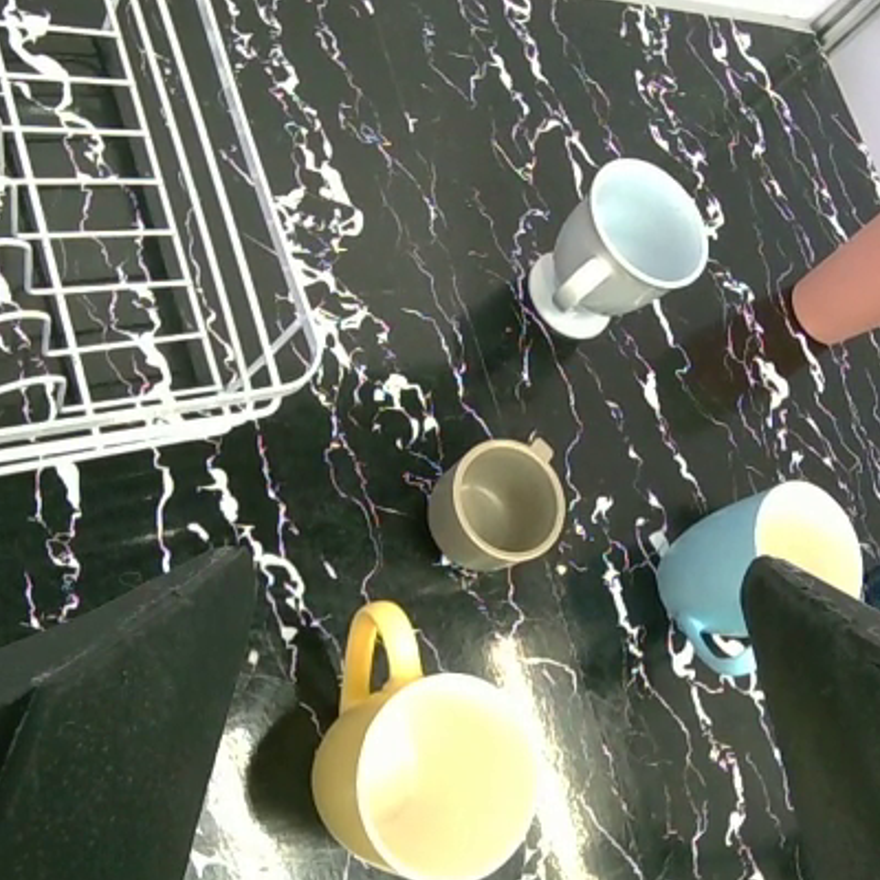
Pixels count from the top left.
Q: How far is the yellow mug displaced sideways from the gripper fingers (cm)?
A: left: 3.4 cm
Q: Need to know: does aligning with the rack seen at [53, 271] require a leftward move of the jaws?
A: yes
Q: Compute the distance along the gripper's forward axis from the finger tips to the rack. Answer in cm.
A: about 26.6 cm
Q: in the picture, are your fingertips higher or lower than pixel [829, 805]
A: higher
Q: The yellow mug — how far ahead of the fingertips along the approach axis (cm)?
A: about 5.8 cm
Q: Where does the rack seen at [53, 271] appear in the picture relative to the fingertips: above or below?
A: above
